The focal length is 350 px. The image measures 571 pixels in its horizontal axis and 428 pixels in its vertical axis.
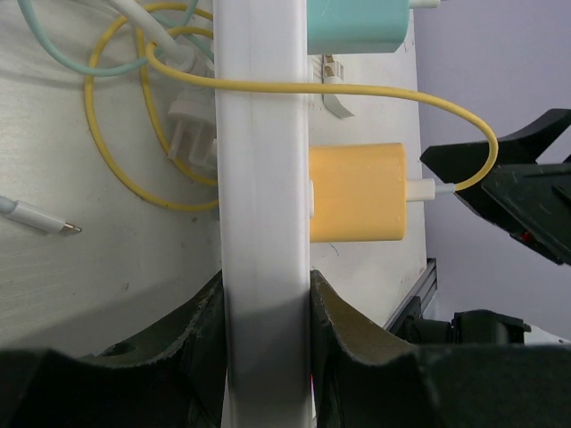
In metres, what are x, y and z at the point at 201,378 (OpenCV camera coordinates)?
(-0.022, 0.040, 0.086)

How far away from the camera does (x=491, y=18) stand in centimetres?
65.6

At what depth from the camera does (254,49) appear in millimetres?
106

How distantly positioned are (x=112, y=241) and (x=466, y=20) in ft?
2.567

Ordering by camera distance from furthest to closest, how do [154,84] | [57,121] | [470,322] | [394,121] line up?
[394,121], [470,322], [154,84], [57,121]

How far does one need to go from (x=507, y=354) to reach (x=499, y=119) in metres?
0.773

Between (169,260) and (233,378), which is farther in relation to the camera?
(169,260)

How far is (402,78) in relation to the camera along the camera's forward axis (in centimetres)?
59.2

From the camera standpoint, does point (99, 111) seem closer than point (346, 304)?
No

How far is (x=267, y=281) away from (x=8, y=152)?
0.325 ft

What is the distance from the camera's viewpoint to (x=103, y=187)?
0.146 m

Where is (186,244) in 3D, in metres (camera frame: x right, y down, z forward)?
(-0.055, 0.015, 0.183)

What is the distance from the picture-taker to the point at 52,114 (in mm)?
130

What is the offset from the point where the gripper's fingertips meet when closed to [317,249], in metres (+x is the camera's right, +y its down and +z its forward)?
(0.031, 0.004, 0.159)

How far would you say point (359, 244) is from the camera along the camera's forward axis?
1.301ft

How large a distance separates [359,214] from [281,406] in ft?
0.253

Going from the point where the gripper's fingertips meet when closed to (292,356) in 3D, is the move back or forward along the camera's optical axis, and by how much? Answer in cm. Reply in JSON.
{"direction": "back", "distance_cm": 3.1}

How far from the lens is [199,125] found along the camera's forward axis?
0.569 feet

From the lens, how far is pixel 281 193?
11.3 centimetres

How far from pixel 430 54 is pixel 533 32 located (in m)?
0.177

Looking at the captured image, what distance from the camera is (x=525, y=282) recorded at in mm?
693

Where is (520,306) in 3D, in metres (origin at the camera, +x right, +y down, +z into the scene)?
(0.469, 0.183, 0.704)

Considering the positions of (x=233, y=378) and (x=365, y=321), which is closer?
(x=365, y=321)

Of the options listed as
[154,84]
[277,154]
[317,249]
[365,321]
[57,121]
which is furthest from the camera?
[317,249]

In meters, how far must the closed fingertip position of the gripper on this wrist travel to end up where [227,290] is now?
0.035

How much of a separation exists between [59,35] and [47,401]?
146 millimetres

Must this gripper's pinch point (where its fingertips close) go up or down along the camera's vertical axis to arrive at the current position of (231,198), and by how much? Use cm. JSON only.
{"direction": "up", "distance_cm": 3.0}
